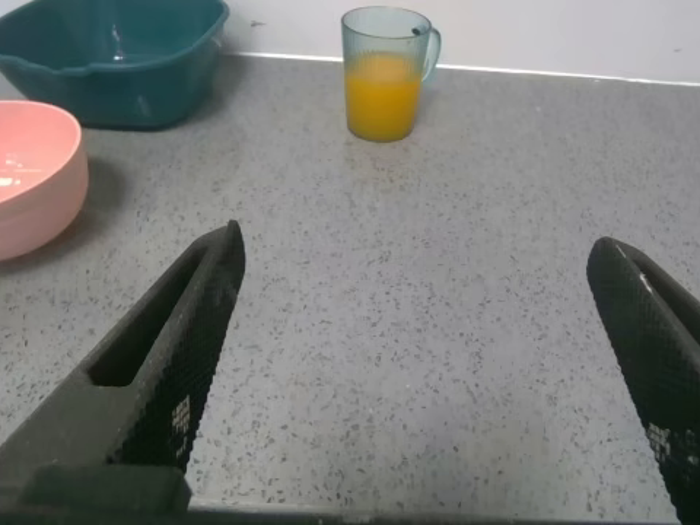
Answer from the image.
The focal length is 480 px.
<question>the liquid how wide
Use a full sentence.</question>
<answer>To fit around the liquid, the fingers should spread 7.1 cm.</answer>
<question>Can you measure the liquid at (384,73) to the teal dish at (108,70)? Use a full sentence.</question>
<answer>Measured in 3D, the distance from the liquid at (384,73) to the teal dish at (108,70) is 24.1 cm.</answer>
